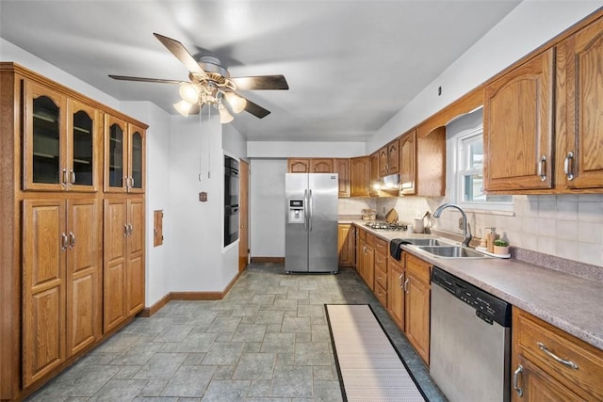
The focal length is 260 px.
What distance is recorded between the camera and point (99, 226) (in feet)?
7.48

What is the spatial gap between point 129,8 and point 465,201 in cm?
309

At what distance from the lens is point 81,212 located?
6.86ft

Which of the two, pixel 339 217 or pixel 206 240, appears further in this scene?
pixel 339 217

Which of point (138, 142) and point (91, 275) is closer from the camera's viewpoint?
point (91, 275)

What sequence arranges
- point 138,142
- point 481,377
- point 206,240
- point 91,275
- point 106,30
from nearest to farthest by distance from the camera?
point 481,377
point 106,30
point 91,275
point 138,142
point 206,240

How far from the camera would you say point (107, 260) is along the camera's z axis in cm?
239

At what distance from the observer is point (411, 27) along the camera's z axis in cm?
170

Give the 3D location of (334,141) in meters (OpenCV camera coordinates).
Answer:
(0.65, -1.16, 5.10)

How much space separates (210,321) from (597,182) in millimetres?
3157

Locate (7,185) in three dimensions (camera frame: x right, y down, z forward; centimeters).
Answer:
(-182, -9, 162)

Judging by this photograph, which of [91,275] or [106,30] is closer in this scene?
[106,30]

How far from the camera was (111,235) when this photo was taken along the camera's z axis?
2432 mm

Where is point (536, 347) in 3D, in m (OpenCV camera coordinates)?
(0.95, 0.59, 1.06)

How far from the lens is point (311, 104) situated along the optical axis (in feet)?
10.1

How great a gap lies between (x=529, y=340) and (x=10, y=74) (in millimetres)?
3093

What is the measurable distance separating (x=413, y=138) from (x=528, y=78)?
5.01 feet

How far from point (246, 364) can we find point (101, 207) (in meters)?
1.84

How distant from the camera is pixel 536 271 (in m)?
1.52

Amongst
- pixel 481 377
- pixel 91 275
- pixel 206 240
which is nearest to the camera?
pixel 481 377

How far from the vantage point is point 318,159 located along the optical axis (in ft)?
16.6

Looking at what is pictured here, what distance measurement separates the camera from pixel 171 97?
9.42 feet

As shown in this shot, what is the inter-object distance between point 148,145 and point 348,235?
3.42 metres
